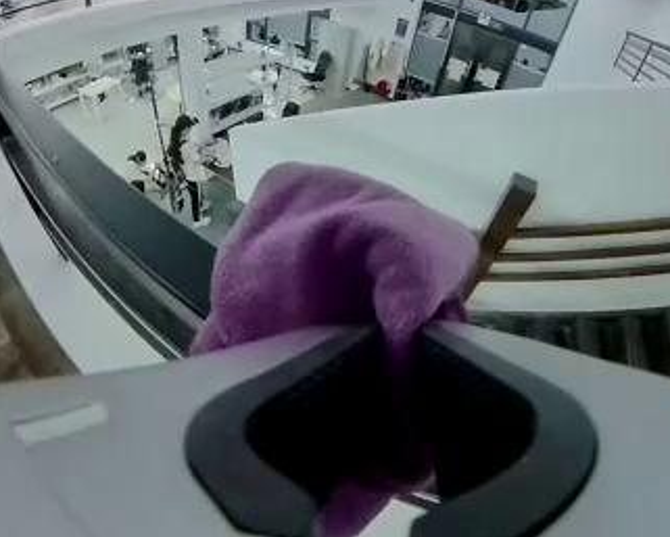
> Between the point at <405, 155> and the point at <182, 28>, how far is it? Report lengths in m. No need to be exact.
approx. 3.07 m
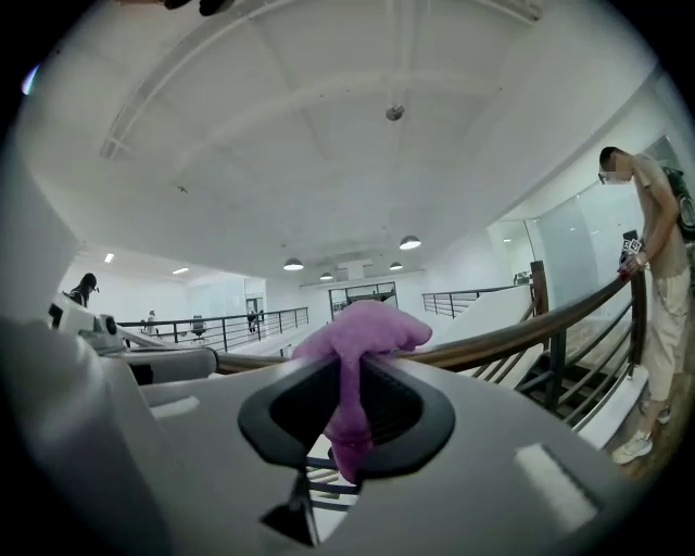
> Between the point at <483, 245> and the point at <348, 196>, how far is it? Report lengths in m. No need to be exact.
approx. 3.25 m
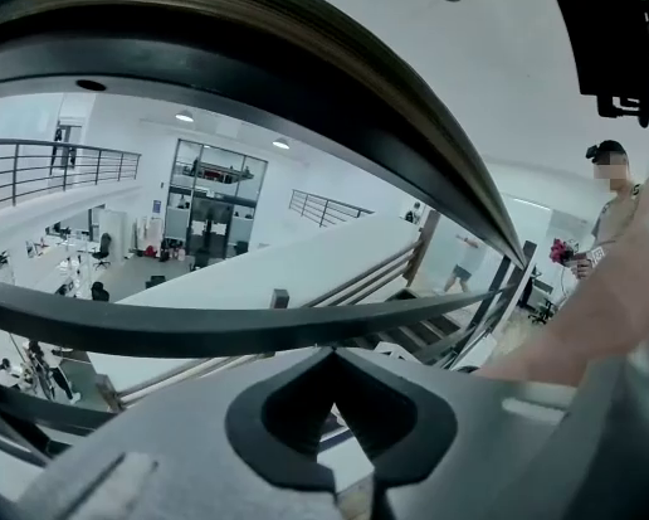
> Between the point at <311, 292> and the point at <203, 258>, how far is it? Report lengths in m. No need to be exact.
approx. 5.05 m
